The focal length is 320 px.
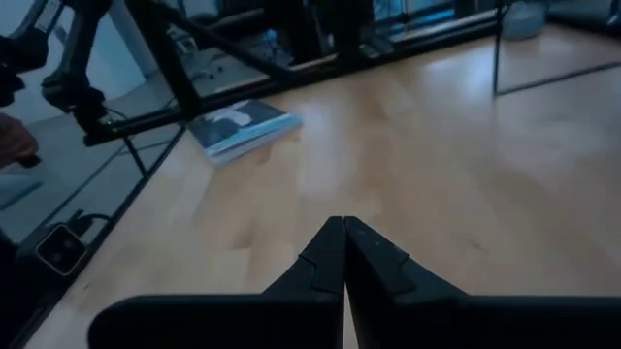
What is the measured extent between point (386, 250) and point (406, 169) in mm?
272

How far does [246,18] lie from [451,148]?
0.884 metres

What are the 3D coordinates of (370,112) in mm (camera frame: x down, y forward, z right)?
(-94, 471, 85)

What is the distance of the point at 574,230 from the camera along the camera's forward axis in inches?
8.82

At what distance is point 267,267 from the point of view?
0.904 ft

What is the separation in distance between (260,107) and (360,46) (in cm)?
23.9

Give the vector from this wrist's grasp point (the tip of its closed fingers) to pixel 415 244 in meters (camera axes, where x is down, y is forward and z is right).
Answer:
(0.037, 0.143, 0.072)

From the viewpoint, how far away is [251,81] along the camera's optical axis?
73.8 cm

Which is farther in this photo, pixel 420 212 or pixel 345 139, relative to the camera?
pixel 345 139

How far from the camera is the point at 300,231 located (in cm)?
30.2

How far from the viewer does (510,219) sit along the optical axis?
0.247 metres

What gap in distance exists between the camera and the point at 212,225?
0.347 meters

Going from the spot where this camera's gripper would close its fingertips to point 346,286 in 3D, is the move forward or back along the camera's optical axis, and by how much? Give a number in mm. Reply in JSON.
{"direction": "back", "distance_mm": 20}

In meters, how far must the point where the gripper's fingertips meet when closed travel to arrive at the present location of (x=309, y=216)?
0.208

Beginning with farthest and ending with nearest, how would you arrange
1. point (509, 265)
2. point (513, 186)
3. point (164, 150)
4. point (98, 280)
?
point (164, 150) → point (98, 280) → point (513, 186) → point (509, 265)

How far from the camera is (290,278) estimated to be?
0.209ft

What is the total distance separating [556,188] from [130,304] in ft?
1.038

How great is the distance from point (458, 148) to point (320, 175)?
15.5 centimetres

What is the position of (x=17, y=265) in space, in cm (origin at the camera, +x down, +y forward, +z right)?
(8.7, 30.3, -28.6)

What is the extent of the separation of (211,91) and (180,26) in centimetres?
20.2

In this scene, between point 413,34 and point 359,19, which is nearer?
point 359,19

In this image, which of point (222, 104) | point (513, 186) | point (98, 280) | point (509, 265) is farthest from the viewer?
point (222, 104)

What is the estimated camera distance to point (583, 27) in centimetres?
51.1

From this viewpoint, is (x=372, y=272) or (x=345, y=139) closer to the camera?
(x=372, y=272)

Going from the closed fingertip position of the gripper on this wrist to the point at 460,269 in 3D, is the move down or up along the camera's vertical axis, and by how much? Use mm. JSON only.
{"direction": "down", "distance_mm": 48}

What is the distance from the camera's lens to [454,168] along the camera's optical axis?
0.316 m

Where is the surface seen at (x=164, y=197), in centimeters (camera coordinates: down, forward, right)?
(2.9, 42.8, -20.3)
